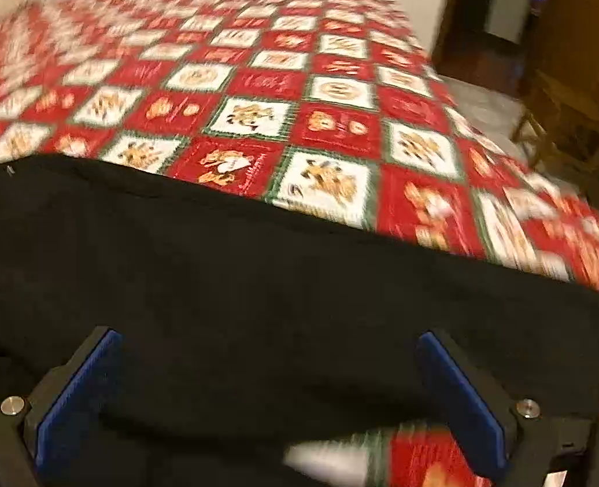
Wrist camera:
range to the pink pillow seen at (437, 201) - Not found
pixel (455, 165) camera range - 36.3 centimeters
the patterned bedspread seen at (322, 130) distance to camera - 37.0 centimeters
